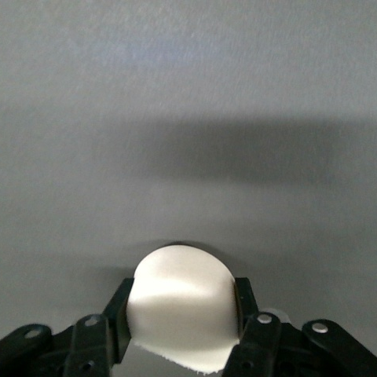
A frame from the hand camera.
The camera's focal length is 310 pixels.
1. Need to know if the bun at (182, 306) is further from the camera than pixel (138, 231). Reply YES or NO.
NO.
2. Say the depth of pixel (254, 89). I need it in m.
0.135m.
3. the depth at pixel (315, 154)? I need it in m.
0.141m.
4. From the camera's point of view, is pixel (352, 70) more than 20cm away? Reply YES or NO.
NO.
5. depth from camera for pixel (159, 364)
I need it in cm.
18.7cm.
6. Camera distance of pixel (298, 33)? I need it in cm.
12.6cm.
